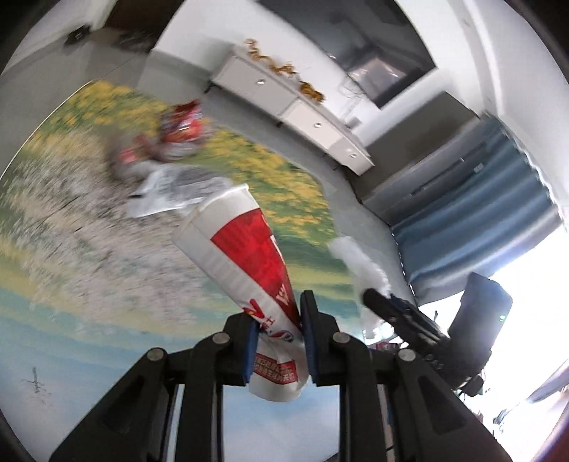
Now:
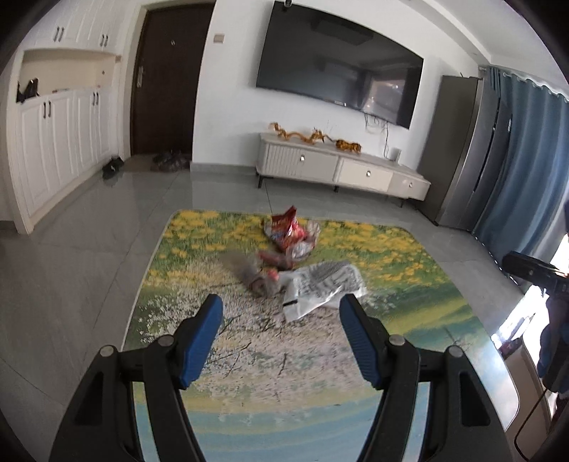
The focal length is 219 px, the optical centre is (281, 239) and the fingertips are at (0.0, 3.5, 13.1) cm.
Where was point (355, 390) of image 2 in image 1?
[171, 323]
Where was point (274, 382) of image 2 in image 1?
[87, 280]
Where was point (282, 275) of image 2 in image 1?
[145, 164]
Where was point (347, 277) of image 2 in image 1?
[214, 190]
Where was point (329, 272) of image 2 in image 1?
[198, 178]
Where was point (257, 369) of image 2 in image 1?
[76, 259]
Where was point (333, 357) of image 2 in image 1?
[159, 274]
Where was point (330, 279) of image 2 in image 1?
[195, 186]
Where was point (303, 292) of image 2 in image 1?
[158, 189]
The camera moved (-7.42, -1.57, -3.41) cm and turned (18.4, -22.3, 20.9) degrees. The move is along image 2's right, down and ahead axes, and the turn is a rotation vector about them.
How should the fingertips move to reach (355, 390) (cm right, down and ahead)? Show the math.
Same point in image 1: (171, 323)
Lens distortion: too large to triangulate
Estimated depth ≈ 19.0 cm
Right of the camera ≈ 8.2 cm
Down from the camera ≈ 16.6 cm
Offset = (right, down, depth) - fingertips = (8.2, 16.6, 19.0) - (0.0, 3.5, 13.1) = (8.2, 13.1, 5.9) cm
Would the fingertips close on that exact spot? no
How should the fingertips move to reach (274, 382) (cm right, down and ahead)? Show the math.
Same point in image 1: (87, 280)
Lens distortion: too large to triangulate
Estimated depth ≈ 19.0 cm
Right of the camera ≈ -0.7 cm
Down from the camera ≈ 14.7 cm
Offset = (right, down, depth) - fingertips = (-0.7, 14.7, 19.0) - (0.0, 3.5, 13.1) = (-0.7, 11.2, 5.9) cm
Would the fingertips close on that exact spot? no
